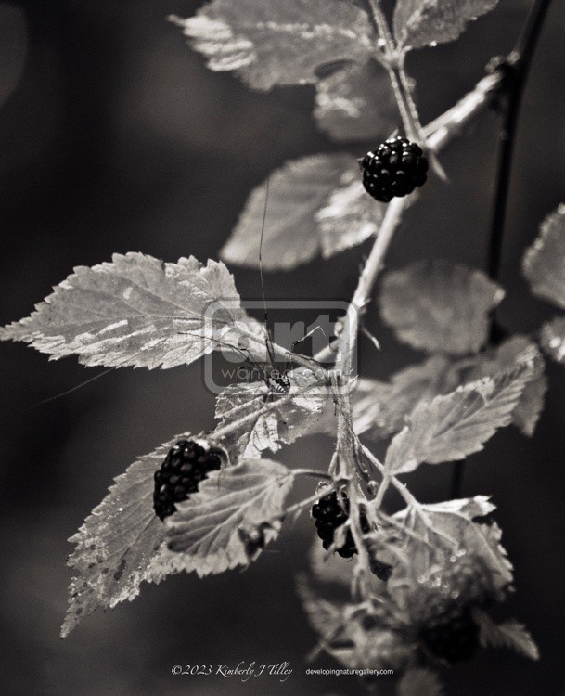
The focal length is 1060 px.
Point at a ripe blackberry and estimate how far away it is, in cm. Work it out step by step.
Pixel: (183, 473)
Opposite edges: (153, 509), (208, 444)
Size in the image = √((208 − 153)² + (509 − 444)²) = 85 px
True size ≈ 1.7 cm
Distance = focal length × true size ÷ size in the image = 1060 × 1.7 ÷ 85 = 21.2 cm
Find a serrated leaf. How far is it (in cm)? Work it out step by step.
Pixel: (119, 543)
Opposite edges: (65, 636), (180, 435)
Size in the image = √((180 − 65)² + (636 − 435)²) = 232 px
True size ≈ 4.8 cm
Distance = focal length × true size ÷ size in the image = 1060 × 4.8 ÷ 232 = 21.9 cm
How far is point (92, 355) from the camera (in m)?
0.224
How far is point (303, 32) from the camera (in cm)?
27.1
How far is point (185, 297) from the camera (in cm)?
22.9
